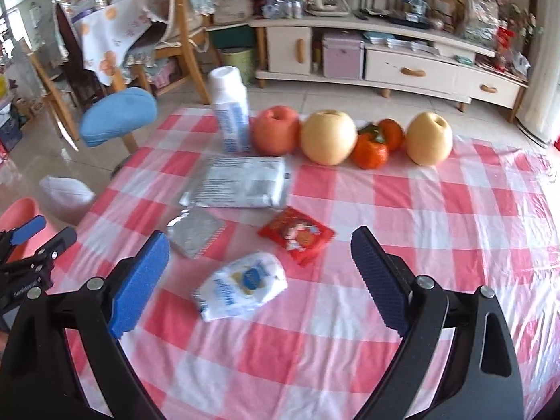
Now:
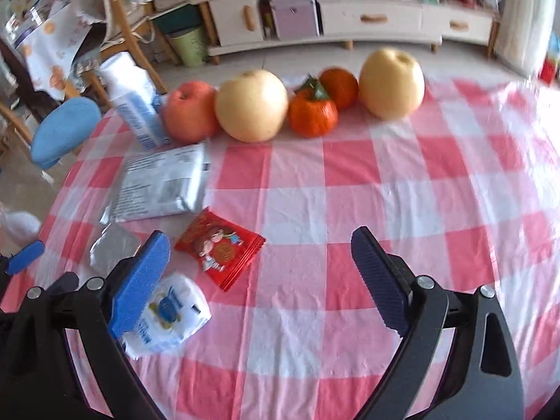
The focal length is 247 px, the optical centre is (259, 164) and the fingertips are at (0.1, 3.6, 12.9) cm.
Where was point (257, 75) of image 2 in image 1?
[339, 115]
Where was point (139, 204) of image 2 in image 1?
[227, 194]
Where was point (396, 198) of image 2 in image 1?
[422, 221]
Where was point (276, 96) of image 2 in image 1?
[350, 133]
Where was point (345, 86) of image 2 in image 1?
[396, 136]
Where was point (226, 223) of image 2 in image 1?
[308, 217]
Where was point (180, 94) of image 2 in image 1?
[273, 115]
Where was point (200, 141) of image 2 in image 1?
[281, 155]
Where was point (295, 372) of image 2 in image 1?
[345, 334]
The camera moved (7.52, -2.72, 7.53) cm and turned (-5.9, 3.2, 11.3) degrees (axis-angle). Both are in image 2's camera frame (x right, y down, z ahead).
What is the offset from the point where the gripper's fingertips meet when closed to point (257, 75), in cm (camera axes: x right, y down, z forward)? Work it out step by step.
Match in image 1: (339, 115)
Lens distortion: too large to triangulate
Estimated depth ≈ 23.5 cm
Right of the camera ≈ -0.2 cm
Down from the camera ≈ -8.9 cm
From the fingertips = (right, down, depth) - fingertips = (-0.2, -8.9, 23.5) - (0.1, 3.6, 12.9) = (-0.3, -12.5, 10.6) cm
Between the fingers? no
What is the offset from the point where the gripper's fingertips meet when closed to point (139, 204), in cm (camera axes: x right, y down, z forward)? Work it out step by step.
Match in image 1: (227, 194)
Lens distortion: too large to triangulate
Estimated depth ≈ 24.3 cm
Right of the camera ≈ -13.0 cm
Down from the camera ≈ 4.4 cm
From the fingertips = (right, down, depth) - fingertips = (-13.0, 4.4, 24.3) - (0.1, 3.6, 12.9) = (-13.1, 0.8, 11.4) cm
Between the fingers? no
